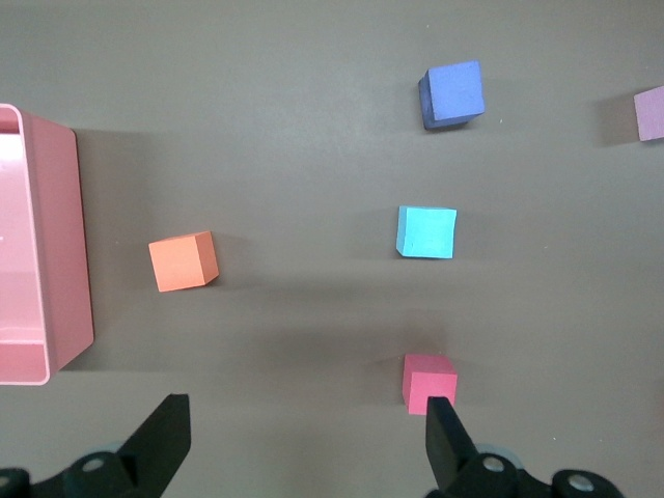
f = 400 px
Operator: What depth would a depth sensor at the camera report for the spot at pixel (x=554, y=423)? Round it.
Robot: 0.58 m.
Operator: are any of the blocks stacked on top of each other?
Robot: no, none are stacked
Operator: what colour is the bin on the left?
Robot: light pink
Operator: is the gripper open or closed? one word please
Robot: open
